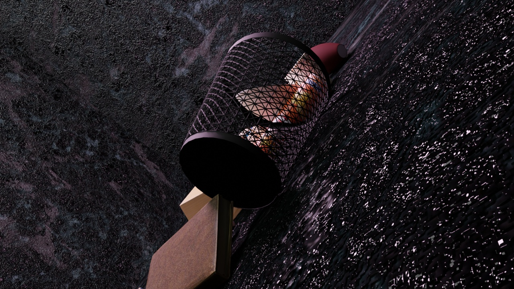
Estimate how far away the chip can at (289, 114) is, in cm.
82.2
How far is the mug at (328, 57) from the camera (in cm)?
98.1
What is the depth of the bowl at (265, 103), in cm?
89.2
